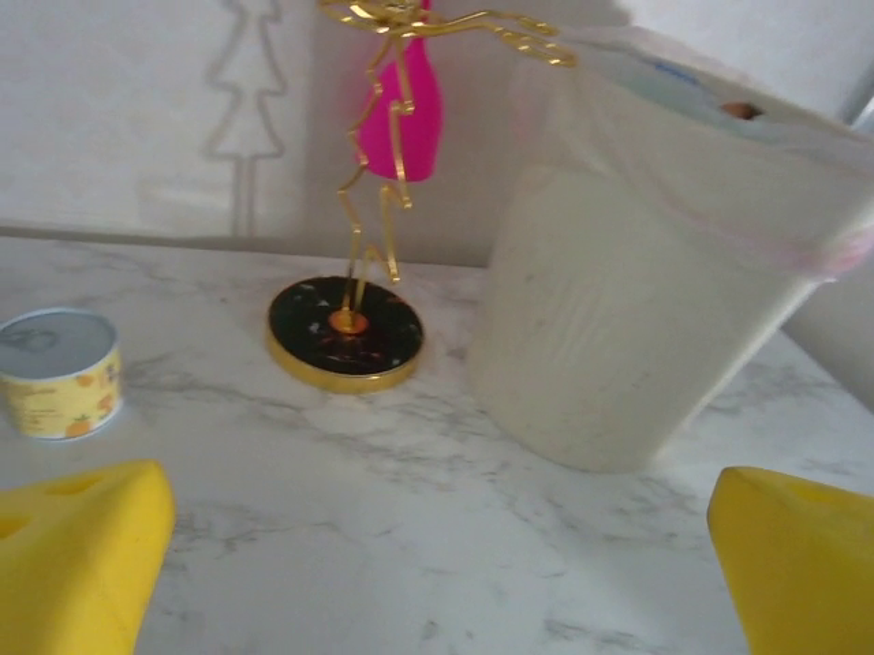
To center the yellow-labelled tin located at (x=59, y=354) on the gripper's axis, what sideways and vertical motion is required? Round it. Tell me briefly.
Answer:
You'd move 26cm left and 12cm down.
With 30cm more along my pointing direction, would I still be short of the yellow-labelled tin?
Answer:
nope
